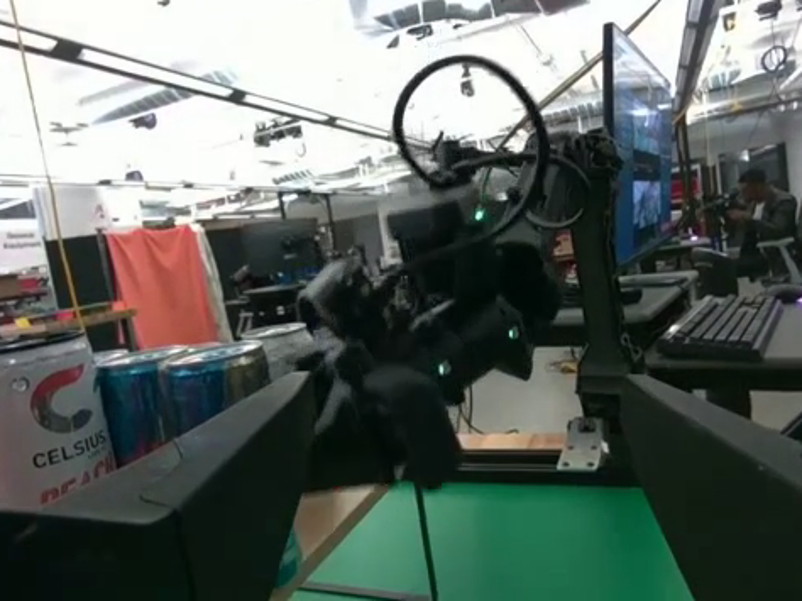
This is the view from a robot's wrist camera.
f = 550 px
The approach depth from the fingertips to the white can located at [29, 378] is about 14.1 centimeters.
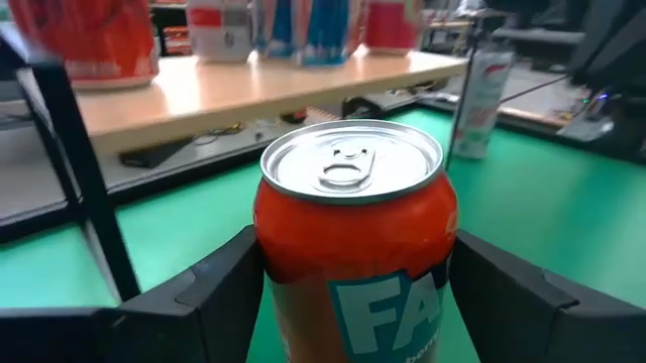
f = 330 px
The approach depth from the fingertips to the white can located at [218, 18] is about 22.8 centimeters.
